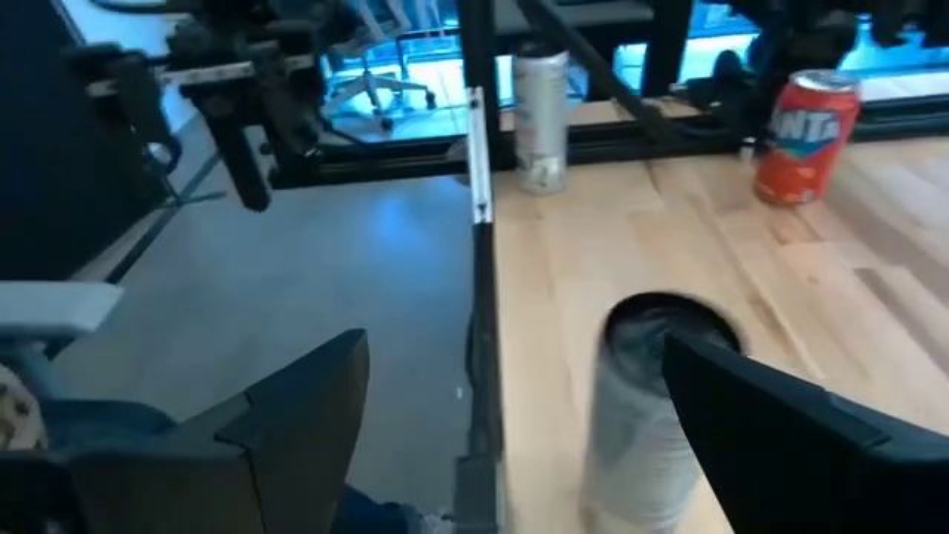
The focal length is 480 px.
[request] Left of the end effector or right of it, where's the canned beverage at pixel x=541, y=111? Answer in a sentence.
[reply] Relative to the gripper, the canned beverage at pixel x=541, y=111 is on the right.
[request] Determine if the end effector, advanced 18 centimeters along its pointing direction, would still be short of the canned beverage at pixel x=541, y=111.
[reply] yes
